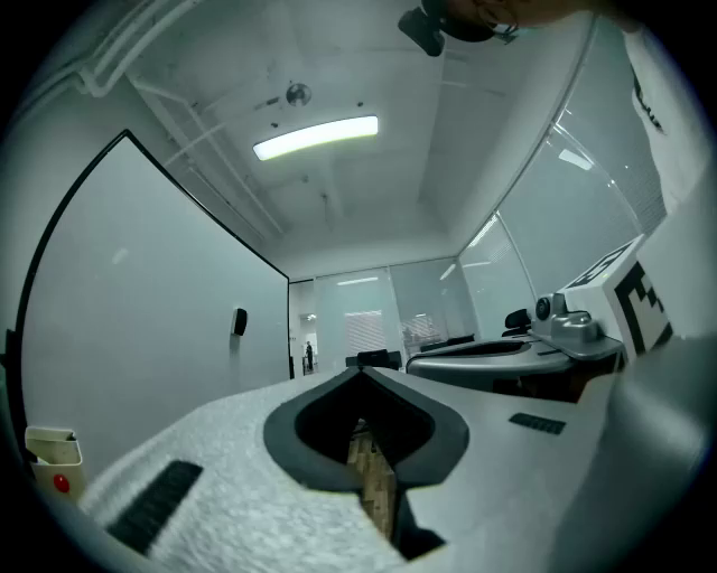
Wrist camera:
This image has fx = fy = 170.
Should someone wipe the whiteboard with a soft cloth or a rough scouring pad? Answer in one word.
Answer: Cloth
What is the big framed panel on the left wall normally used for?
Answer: It is a whiteboard, normally used for writing and drawing with erasable markers.
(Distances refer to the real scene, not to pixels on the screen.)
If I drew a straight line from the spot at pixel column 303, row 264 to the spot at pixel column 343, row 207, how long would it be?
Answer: 1.29 m
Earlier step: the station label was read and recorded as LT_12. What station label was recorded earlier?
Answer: The recorded station label was LT_12.
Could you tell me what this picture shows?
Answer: A fisheye view from a gripper shows a pale room with a large whiteboard on the left, a bright ceiling light, glass panels, and a white cube with a black-and-white marker pattern on the right.
